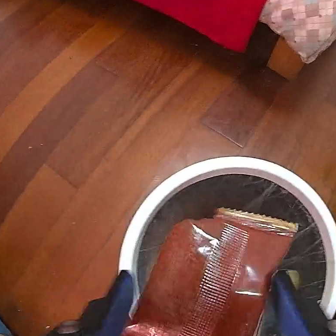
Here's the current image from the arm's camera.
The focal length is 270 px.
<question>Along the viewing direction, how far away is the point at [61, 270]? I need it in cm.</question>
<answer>50.9 cm, roughly.</answer>
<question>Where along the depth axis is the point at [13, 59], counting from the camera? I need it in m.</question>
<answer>0.735 m, roughly.</answer>
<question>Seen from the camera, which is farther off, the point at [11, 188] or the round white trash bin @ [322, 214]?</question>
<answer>Looks like the point at [11, 188].</answer>
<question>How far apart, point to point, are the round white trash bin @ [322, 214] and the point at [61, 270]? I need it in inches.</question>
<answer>About 19.8 in apart.</answer>
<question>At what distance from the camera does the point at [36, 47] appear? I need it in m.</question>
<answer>0.744 m, roughly.</answer>
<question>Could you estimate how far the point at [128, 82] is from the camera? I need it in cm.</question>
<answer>66.6 cm from the camera.</answer>
